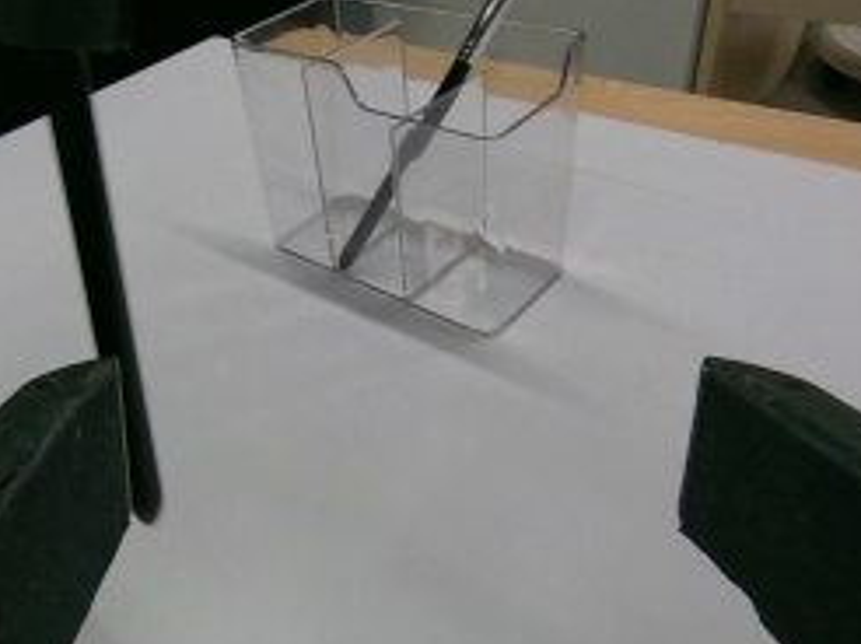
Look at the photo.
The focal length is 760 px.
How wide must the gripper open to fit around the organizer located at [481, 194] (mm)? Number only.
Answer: 133
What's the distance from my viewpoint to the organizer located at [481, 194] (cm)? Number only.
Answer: 26
